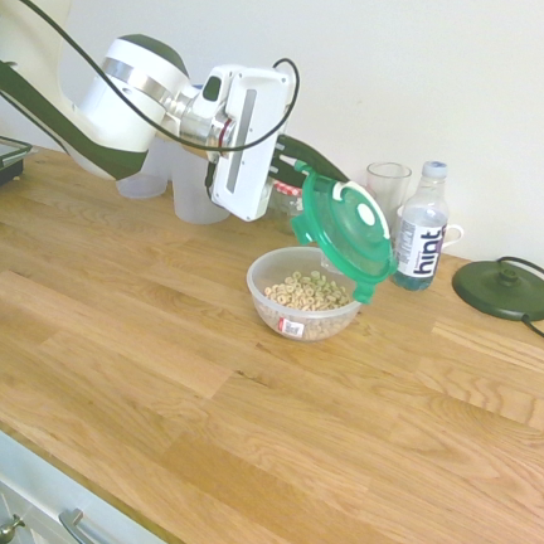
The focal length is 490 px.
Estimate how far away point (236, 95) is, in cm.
61.1
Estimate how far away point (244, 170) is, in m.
0.648
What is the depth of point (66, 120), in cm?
50.1
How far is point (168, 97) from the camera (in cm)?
60.5
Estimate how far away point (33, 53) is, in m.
0.422
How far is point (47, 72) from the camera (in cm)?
44.6
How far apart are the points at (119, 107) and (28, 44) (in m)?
0.165
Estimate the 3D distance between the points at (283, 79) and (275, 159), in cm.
10.0
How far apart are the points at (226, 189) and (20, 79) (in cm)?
30.9
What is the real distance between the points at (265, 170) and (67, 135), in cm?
24.7
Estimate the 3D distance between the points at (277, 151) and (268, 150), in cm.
1.1
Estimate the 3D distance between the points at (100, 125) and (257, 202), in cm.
22.3
